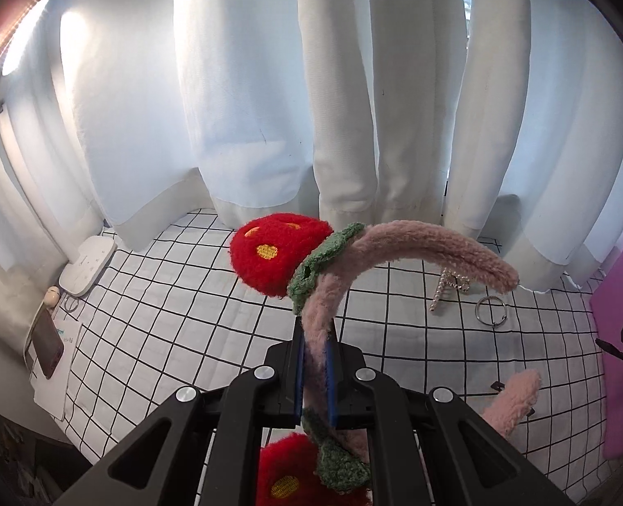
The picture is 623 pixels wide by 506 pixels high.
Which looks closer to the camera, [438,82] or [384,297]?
[438,82]

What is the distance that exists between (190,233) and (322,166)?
9.94 inches

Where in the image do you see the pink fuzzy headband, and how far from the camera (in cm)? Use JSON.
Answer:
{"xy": [421, 241], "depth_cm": 13.5}

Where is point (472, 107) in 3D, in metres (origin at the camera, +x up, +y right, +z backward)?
(0.145, 0.157, -0.179)

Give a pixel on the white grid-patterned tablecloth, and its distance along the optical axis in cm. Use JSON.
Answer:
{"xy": [192, 315], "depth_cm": 28.0}

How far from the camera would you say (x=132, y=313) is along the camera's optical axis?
284 mm

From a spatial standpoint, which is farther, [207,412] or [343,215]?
[343,215]

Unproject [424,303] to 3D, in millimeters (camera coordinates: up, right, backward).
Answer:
(-59, 133, -273)

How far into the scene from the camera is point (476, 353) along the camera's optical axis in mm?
220

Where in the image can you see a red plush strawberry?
[274,251]

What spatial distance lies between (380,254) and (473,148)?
18.0 centimetres

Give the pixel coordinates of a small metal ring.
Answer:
[491, 310]

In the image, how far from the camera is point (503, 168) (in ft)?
0.623

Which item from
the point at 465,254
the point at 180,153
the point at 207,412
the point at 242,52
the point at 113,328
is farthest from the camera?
the point at 180,153

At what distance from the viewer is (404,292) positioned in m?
0.286

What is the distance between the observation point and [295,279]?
115 millimetres

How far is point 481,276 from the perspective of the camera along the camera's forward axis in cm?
13.7

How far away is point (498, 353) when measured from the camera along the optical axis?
0.706 feet

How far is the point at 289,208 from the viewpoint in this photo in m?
0.318

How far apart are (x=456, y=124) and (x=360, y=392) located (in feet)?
0.874

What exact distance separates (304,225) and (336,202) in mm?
152
